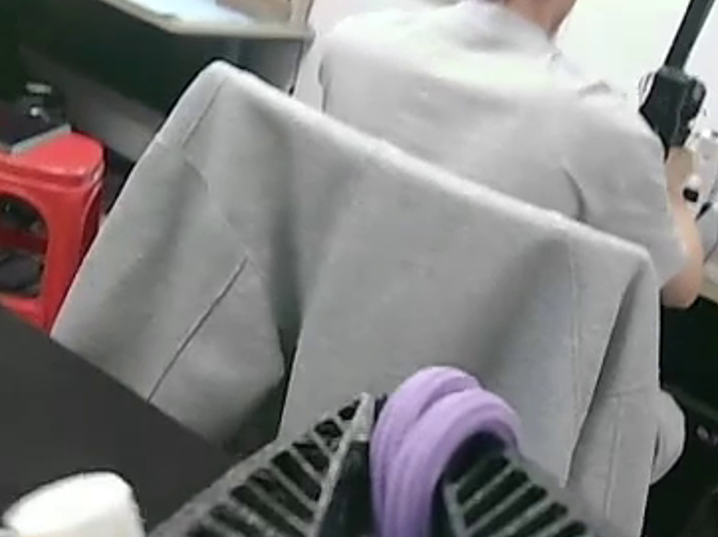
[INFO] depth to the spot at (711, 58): 201.3cm.
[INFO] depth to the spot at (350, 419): 13.4cm.
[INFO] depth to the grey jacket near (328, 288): 85.4cm.
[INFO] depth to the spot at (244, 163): 87.3cm.
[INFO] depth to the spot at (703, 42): 201.4cm.
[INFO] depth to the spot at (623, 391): 80.3cm.
